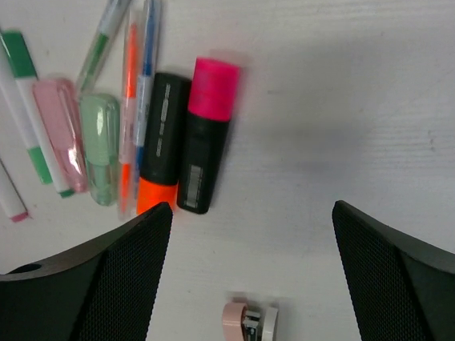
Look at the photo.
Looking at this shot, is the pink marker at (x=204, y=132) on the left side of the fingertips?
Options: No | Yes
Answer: Yes
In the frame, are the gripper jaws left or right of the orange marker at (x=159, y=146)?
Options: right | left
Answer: right
